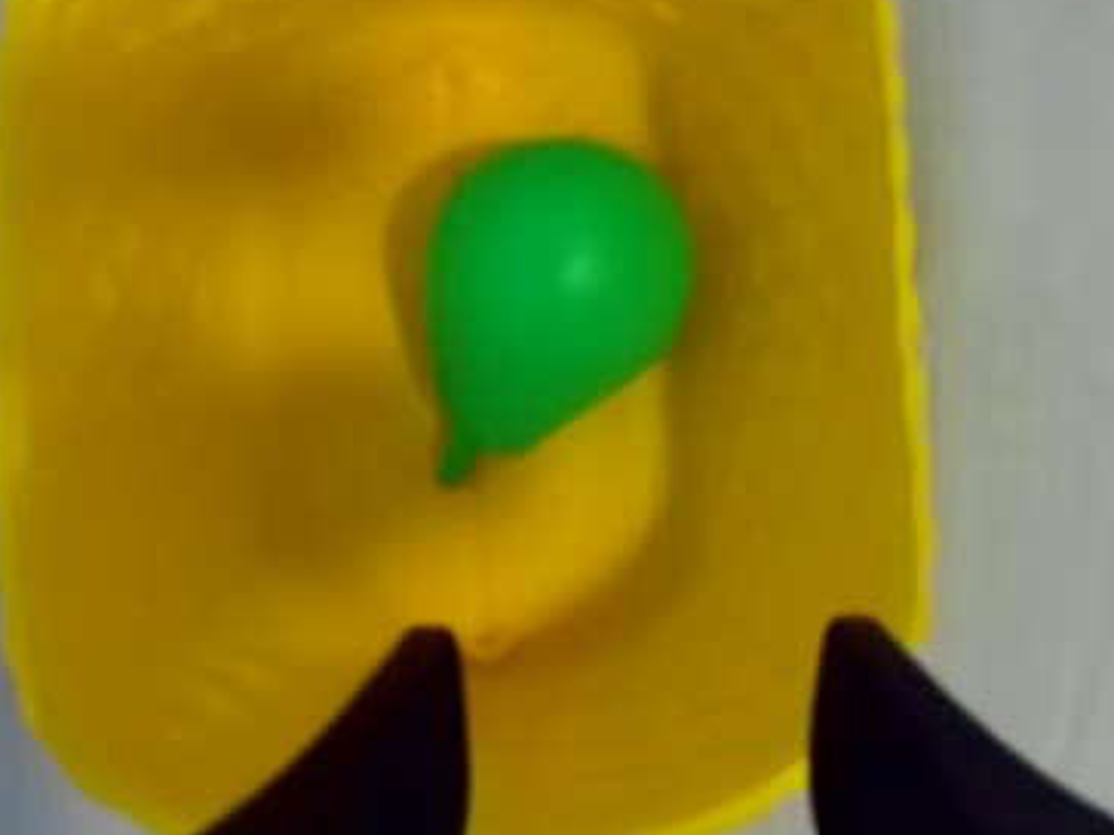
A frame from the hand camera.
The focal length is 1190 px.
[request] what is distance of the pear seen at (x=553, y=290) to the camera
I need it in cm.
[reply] Approximately 27.3 centimeters.
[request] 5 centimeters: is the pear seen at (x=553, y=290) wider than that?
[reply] yes
